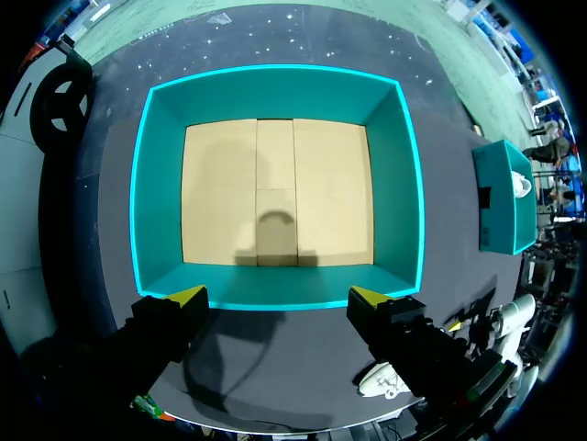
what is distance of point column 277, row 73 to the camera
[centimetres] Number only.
20.6

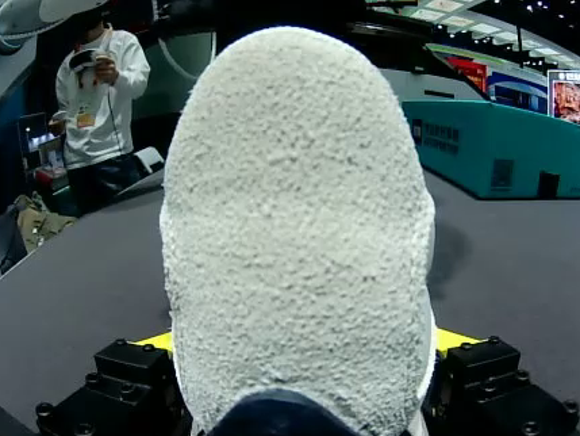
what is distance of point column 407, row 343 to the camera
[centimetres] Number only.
5.7

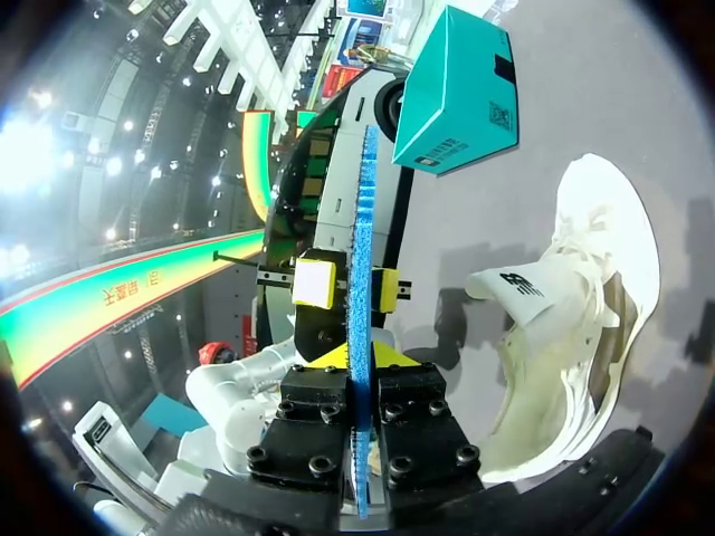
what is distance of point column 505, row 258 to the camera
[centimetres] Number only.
31.0

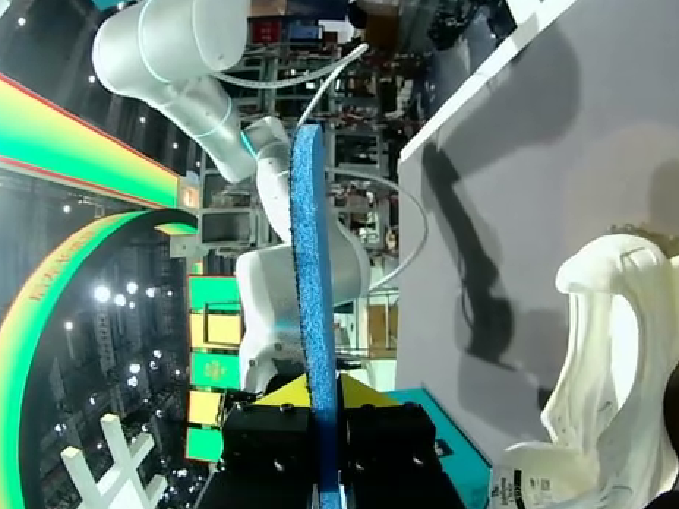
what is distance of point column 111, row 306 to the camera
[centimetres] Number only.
458.6

